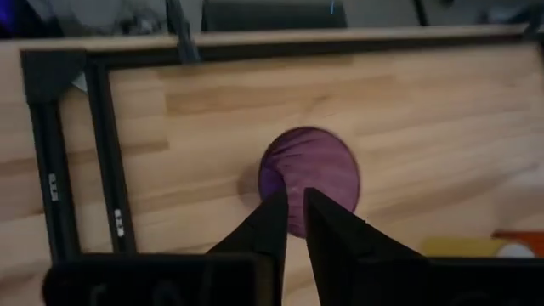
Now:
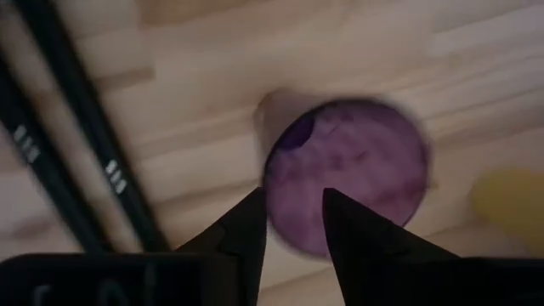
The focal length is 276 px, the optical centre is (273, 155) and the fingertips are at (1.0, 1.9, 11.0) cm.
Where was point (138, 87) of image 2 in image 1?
[155, 154]
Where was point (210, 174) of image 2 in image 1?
[197, 230]
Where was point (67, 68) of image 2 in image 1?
[110, 134]
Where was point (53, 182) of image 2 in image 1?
[62, 223]
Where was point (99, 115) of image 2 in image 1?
[121, 170]
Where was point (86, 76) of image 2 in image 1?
[119, 143]
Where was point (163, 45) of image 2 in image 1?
[180, 128]
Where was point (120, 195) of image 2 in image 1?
[119, 239]
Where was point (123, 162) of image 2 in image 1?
[127, 213]
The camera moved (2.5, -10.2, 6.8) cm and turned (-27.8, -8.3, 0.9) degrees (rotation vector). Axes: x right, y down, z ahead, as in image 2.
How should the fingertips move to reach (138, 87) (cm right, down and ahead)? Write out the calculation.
In image 1: (155, 154)
Lens distortion: small
Corrected for the turn = (155, 154) rotated by (27.8, 8.3, -0.9) degrees = (188, 14)
Parallax in y = 14 − 87 = -73 px
Pixels from centre = 14 − 155 = -141 px
Depth = (focal length × move down − pixels from centre × move ahead) / parallax = (276 × (-10.2) − (-141) × 6.8) / (-73) = (-2815.2 − (-958.8)) / (-73) = -1856.4 / (-73) = 25.4 cm
Right of the camera ≈ -12.6 cm
Down from the camera ≈ -6.4 cm
Offset = (right, down, depth) − fingertips = (-12.6, -6.4, 25.4) − (1.0, 1.9, 11.0) = (-13.6, -8.3, 14.4) cm
Is that point where the fingertips would close? no
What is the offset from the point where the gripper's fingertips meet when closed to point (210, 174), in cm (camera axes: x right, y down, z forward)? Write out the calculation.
In image 1: (197, 230)
Lens distortion: small
Corrected for the turn = (197, 230) rotated by (27.8, 8.3, -0.9) degrees = (240, 94)
Parallax in y = 94 − 174 = -80 px
Pixels from centre = 94 − 155 = -61 px
Depth = (focal length × move down − pixels from centre × move ahead) / parallax = (276 × (-10.2) − (-61) × 6.8) / (-80) = (-2815.2 − (-414.8)) / (-80) = -2400.4 / (-80) = 30.0 cm
Right of the camera = (x − centre x) × depth / focal length = (210 − 273) × 30.0 / 276 = -6.8 cm
Down from the camera = (y − centre y) × depth / focal length = (174 − 155) × 30.0 / 276 = 2.1 cm
Offset = (right, down, depth) − fingertips = (-6.8, 2.1, 30.0) − (1.0, 1.9, 11.0) = (-7.8, 0.2, 19.0) cm
Is that point where the fingertips would close? no
